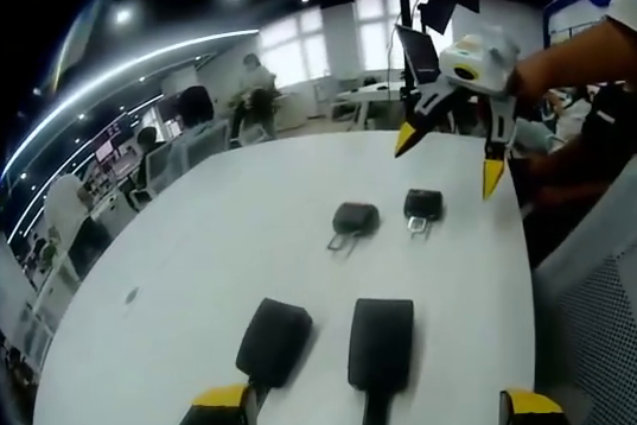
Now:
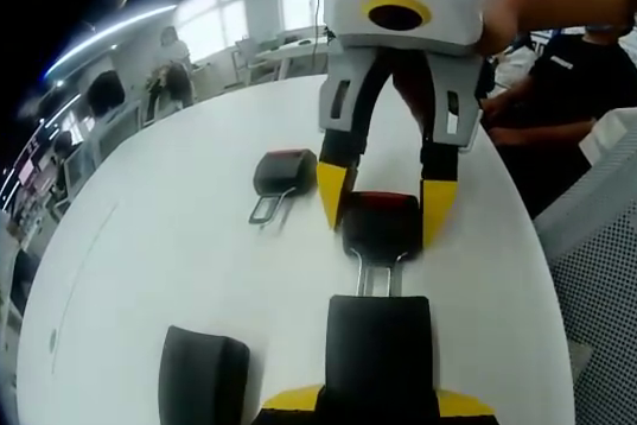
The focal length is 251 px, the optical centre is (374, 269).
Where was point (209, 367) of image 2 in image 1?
[286, 325]
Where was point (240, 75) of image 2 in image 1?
[322, 108]
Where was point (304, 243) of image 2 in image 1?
[361, 269]
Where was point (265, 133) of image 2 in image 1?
[343, 182]
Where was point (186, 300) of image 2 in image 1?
[273, 290]
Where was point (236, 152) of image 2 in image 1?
[320, 194]
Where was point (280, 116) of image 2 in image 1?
[356, 169]
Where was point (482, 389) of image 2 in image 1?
[456, 379]
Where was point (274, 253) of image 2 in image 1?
[340, 271]
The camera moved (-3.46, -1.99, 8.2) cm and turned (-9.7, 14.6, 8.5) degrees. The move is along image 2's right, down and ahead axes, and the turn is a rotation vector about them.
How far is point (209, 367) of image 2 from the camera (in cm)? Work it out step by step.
In image 1: (286, 325)
Lens distortion: too large to triangulate
Depth ≈ 9.9 cm
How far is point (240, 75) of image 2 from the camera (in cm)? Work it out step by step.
In image 1: (322, 108)
Lens distortion: too large to triangulate
Depth ≈ 264.0 cm
